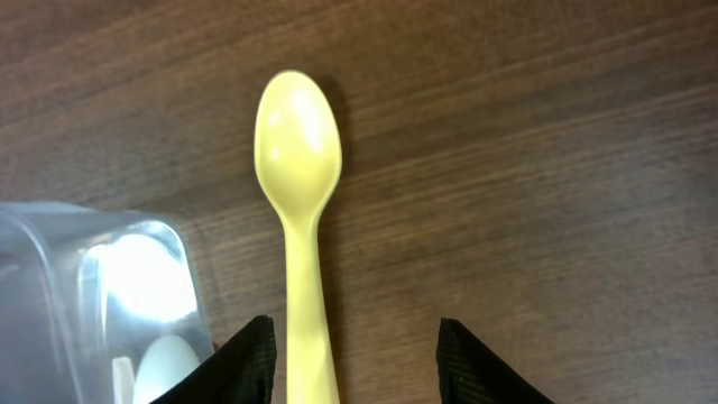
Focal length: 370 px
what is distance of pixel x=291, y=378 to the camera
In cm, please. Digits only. 13.8
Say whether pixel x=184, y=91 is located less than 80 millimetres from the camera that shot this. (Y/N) N
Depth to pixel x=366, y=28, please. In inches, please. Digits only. 5.7
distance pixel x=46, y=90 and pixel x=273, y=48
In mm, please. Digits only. 104
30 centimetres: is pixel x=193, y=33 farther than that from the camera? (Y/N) N
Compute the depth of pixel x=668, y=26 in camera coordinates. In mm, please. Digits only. 133
